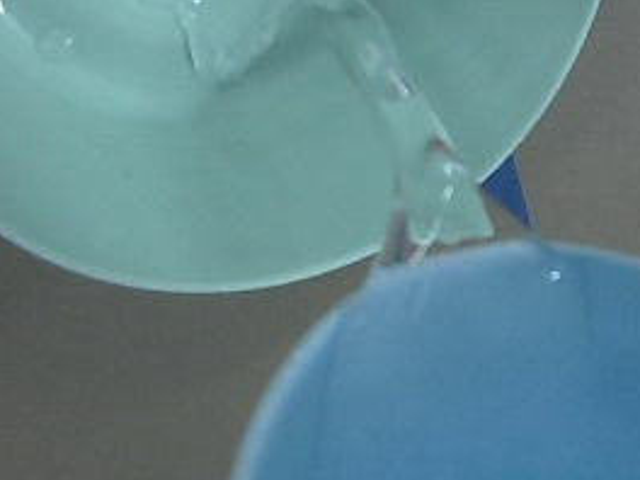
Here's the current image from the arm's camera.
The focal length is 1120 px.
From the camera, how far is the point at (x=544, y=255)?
0.150 m.

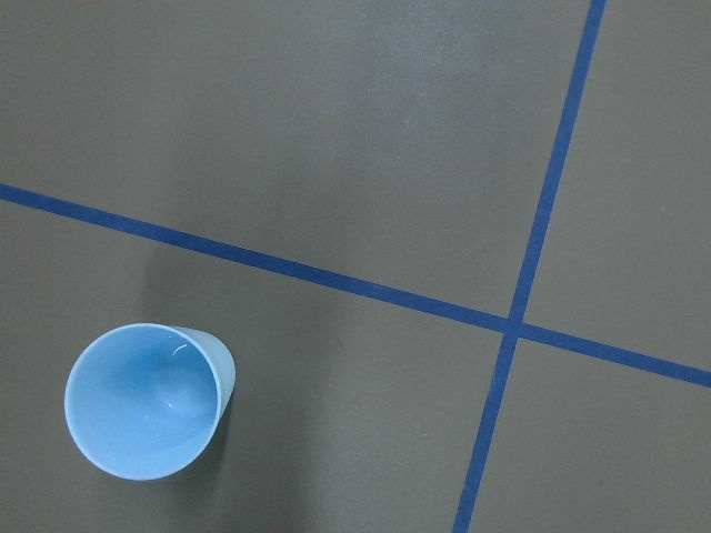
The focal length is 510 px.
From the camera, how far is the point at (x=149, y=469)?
0.259 m.

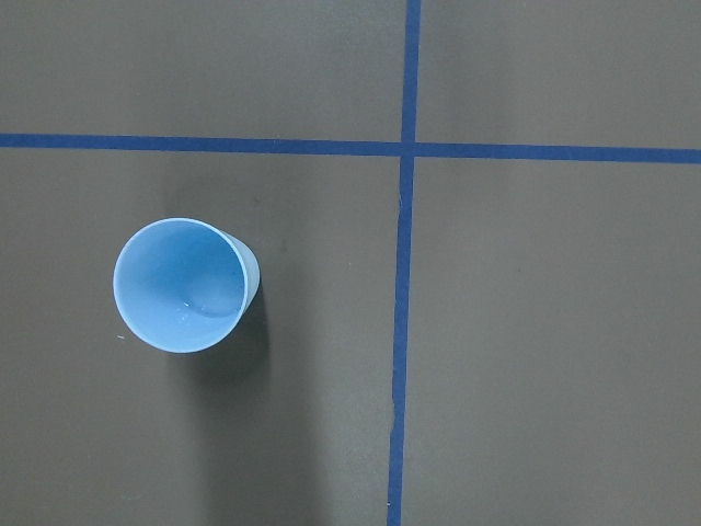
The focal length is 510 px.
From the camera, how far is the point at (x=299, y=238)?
0.368 m.

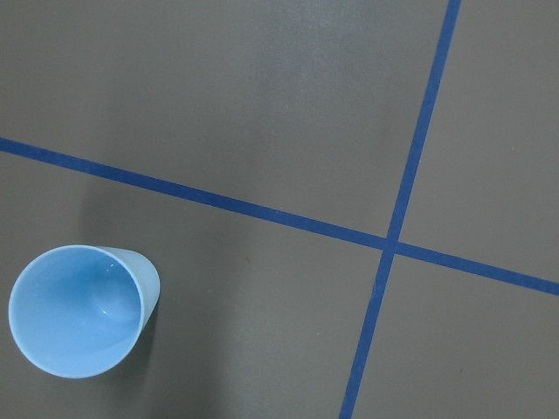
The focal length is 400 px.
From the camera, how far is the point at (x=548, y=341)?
0.332 m.

